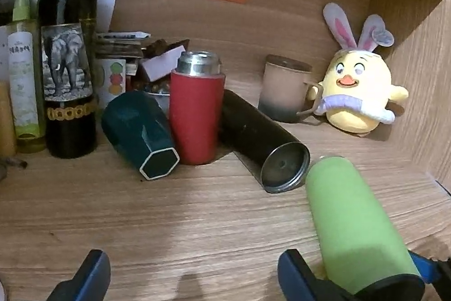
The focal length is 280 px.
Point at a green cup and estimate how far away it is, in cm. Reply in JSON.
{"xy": [135, 125], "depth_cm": 27.8}
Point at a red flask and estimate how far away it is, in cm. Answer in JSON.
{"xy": [195, 82], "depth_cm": 27.0}
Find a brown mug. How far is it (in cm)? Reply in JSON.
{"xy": [288, 93], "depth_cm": 45.1}
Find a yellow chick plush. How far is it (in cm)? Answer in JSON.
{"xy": [356, 86], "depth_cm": 42.7}
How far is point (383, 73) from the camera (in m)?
0.407
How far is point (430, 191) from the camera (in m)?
0.344
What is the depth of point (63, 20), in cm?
22.5
